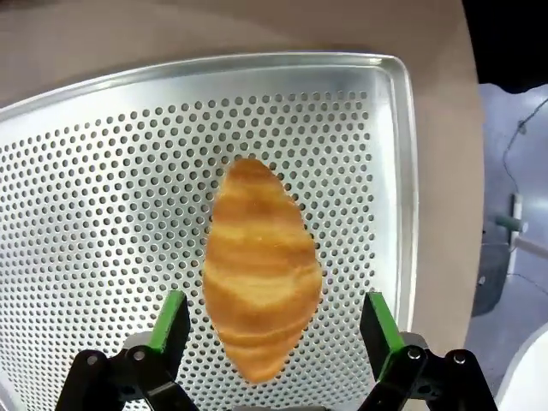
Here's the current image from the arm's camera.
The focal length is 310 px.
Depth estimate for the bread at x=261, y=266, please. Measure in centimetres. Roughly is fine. 15 cm
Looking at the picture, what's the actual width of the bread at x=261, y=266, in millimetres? 66 mm
